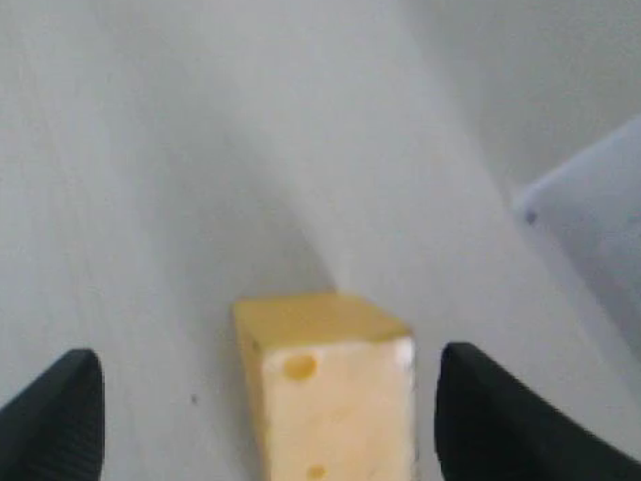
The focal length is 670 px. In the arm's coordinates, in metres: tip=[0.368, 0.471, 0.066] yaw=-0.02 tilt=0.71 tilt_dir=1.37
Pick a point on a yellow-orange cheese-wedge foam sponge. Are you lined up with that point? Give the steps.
Yellow-orange cheese-wedge foam sponge: pixel (340, 458)
Going straight down, the gripper lands at: (234, 407)
Gap right in the picture ≈ 0.018 m
Gap up in the picture ≈ -0.011 m
Picture right, in the arm's axes = (cos(yaw), sin(yaw)) = (cos(-0.02), sin(-0.02)) = (1.000, -0.020)
Picture up, in the arm's axes = (-sin(yaw), cos(yaw)) = (0.020, 1.000)
Move = gap right * picture right + gap up * picture up = 0.018 * (1.000, -0.020) + (-0.011) * (0.020, 1.000) = (0.018, -0.011) m
Goal = tip + move = (0.368, 0.471) + (0.018, -0.011) = (0.386, 0.460) m
Distance to move = sqrt(0.018^2 + (-0.011)^2) = 0.021 m
Lined up (within 0.02 m)? 0.021 >= 0.02, so no
